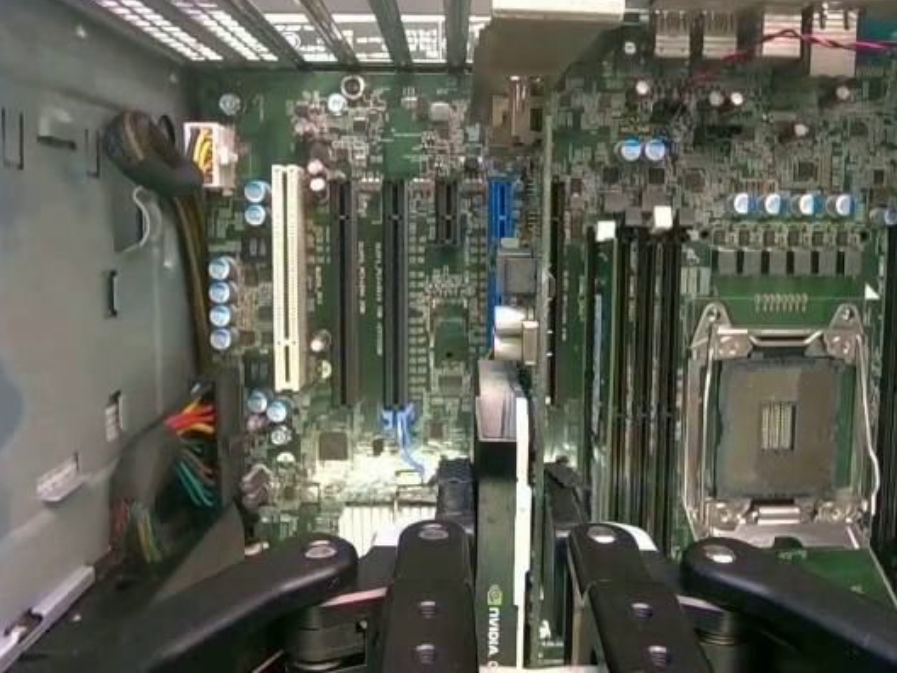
<question>Teleop here, how wide is the CPU socket @ [778, 459] so I can set the jaws?
[A] 0.049 m
[B] 0.079 m
[C] 0.125 m</question>
<answer>[B]</answer>
<question>What's the spatial distance between the CPU socket @ [778, 459] and the motherboard @ [707, 257]?
[A] 0.156 m
[B] 0.090 m</question>
<answer>[B]</answer>
